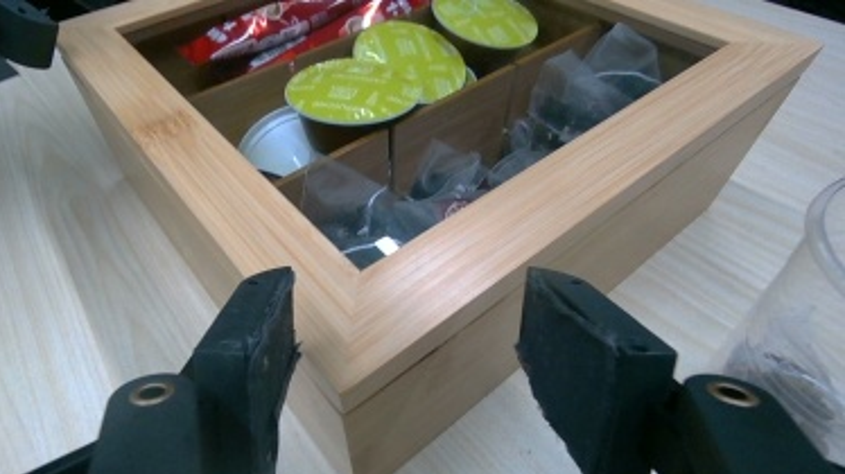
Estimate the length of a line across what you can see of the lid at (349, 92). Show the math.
Physical span ≈ 5.1 cm
Edge pixels: (285, 92), (419, 92)
Span in the image = 419 - 285 = 134 px
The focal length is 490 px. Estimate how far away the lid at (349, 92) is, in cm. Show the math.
Distance = focal length * physical span / span in the image = 490 * 5.1 / 134 = 18.6 cm
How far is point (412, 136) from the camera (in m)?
0.192
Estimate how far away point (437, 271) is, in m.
0.123
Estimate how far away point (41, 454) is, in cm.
18.5
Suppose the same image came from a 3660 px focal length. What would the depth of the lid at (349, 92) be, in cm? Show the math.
Distance = focal length * physical span / span in the image = 3660 * 5.1 / 134 = 139.3 cm
